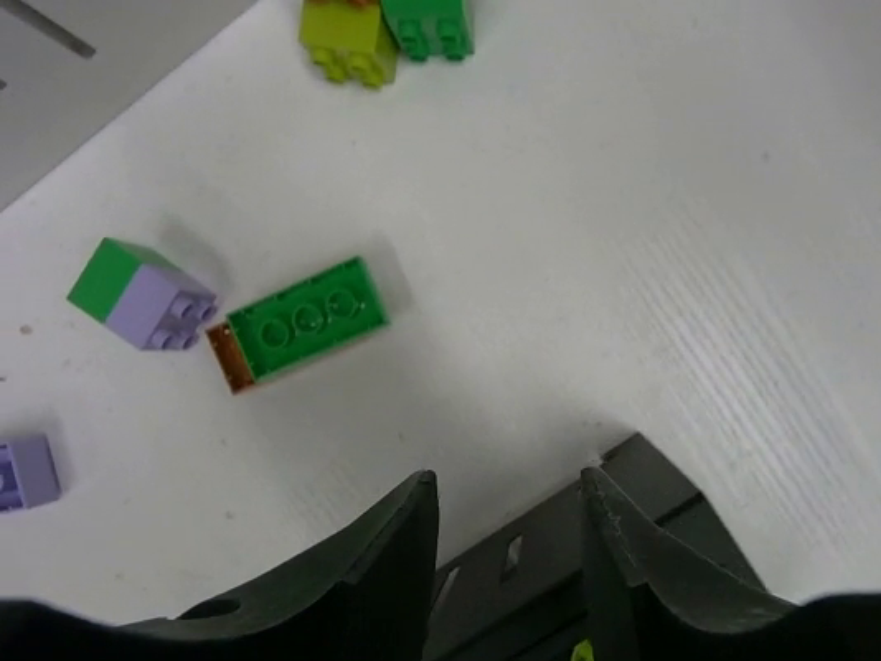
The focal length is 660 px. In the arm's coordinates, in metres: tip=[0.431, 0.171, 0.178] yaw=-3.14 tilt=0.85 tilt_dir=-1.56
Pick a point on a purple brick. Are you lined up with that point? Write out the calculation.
Purple brick: pixel (162, 309)
Going straight down, the gripper lands at: (524, 435)
Gap right in the picture ≈ -0.149 m
Gap up in the picture ≈ 0.055 m
Picture right, in the arm's axes = (cos(yaw), sin(yaw)) = (cos(-3.14), sin(-3.14)) = (-1.000, -0.002)
Picture up, in the arm's axes = (-sin(yaw), cos(yaw)) = (0.002, -1.000)
Move = gap right * picture right + gap up * picture up = -0.149 * (-1.000, -0.002) + 0.055 * (0.002, -1.000) = (0.149, -0.055) m
Goal = tip + move = (0.431, 0.171) + (0.149, -0.055) = (0.580, 0.116) m
Distance to move = sqrt(0.149^2 + (-0.055)^2) = 0.159 m
Lined up (within 0.02 m)? 0.159 >= 0.02, so no
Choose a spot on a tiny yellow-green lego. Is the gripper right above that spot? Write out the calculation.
Tiny yellow-green lego: pixel (347, 40)
Going straight down, the gripper lands at: (524, 435)
Gap right in the picture ≈ -0.068 m
Gap up in the picture ≈ 0.160 m
Picture right, in the arm's axes = (cos(yaw), sin(yaw)) = (cos(-3.14), sin(-3.14)) = (-1.000, -0.002)
Picture up, in the arm's axes = (-sin(yaw), cos(yaw)) = (0.002, -1.000)
Move = gap right * picture right + gap up * picture up = -0.068 * (-1.000, -0.002) + 0.160 * (0.002, -1.000) = (0.068, -0.160) m
Goal = tip + move = (0.431, 0.171) + (0.068, -0.160) = (0.499, 0.011) m
Distance to move = sqrt(0.068^2 + (-0.160)^2) = 0.174 m
Lined up (within 0.02 m)? 0.174 >= 0.02, so no
